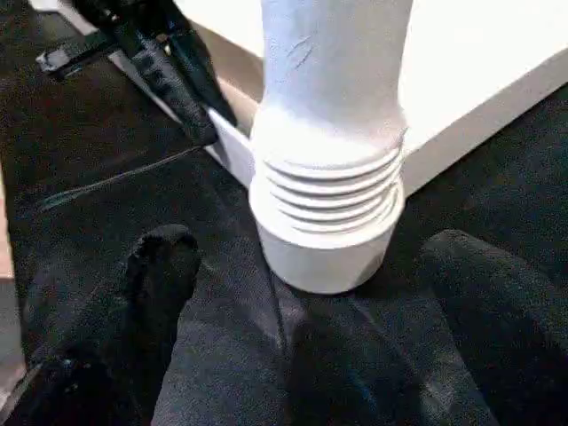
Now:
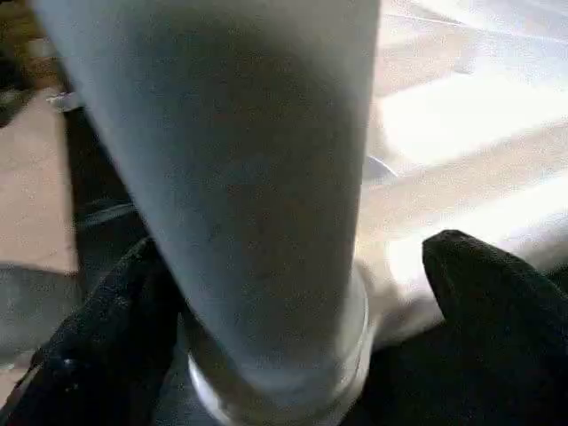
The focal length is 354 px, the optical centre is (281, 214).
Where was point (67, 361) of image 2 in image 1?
on the gripper
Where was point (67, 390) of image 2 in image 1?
on the gripper
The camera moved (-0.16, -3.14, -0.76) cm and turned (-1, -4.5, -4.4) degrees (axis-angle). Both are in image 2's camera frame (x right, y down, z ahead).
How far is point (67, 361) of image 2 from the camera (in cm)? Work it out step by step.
Same point in image 1: it moves with the camera, so can't triangulate
Estimated depth ≈ 5.7 cm
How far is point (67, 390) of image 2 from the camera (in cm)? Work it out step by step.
Same point in image 1: it moves with the camera, so can't triangulate
Estimated depth ≈ 5.4 cm
